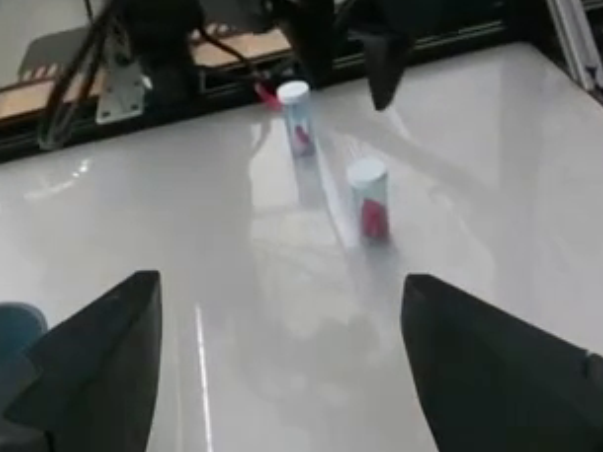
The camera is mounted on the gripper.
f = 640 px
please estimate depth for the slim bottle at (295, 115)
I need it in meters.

Close to 0.538 meters.

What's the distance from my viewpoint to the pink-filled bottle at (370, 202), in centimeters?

I'd say 44.1 centimeters.

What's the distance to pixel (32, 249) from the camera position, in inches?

Roughly 20.3 inches.

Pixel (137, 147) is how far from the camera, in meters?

It's 0.612 meters away.

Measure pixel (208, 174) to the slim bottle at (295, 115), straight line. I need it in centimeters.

They're about 9.4 centimeters apart.

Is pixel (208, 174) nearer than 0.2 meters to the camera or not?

no

